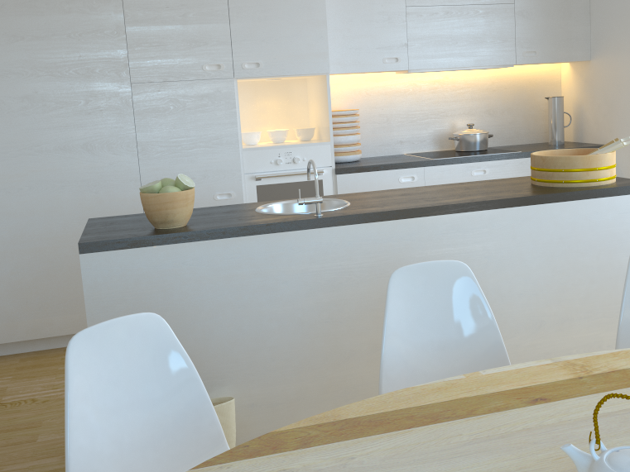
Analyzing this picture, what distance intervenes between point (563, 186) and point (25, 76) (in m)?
2.96

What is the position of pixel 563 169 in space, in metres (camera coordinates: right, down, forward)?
(1.09, -0.29, 3.17)

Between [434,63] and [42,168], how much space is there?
8.44 ft

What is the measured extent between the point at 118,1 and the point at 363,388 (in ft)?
8.71

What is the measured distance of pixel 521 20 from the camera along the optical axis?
498 cm

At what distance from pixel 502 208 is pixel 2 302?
9.64ft

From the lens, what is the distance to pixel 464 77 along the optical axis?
17.6ft

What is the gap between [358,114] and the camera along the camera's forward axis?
499cm

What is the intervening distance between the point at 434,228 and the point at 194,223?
95 cm

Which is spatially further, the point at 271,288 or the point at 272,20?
the point at 272,20

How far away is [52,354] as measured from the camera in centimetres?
442

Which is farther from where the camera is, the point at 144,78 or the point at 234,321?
the point at 144,78

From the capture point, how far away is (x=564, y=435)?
1.43m

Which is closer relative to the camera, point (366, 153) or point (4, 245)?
point (4, 245)

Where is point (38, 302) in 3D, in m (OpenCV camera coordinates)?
(-1.61, 0.38, 4.37)

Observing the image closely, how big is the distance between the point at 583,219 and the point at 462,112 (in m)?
2.49

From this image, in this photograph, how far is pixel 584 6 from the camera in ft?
16.7

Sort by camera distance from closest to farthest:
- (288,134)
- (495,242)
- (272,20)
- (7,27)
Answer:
(495,242)
(7,27)
(272,20)
(288,134)

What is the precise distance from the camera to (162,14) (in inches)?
167

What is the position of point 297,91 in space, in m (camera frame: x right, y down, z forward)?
(-0.12, -1.01, 5.09)

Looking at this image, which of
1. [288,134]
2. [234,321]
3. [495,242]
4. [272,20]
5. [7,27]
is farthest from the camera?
[288,134]

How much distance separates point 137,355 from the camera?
6.11ft

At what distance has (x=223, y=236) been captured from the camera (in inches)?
108
